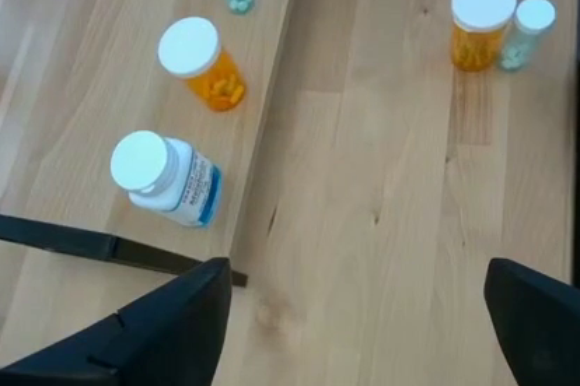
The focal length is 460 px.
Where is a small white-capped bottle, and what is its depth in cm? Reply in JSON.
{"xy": [537, 13], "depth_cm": 32.2}
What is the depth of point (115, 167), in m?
0.282
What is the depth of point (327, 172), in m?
0.391
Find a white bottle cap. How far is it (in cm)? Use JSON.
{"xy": [484, 0], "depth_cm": 32.9}
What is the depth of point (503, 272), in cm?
9.8
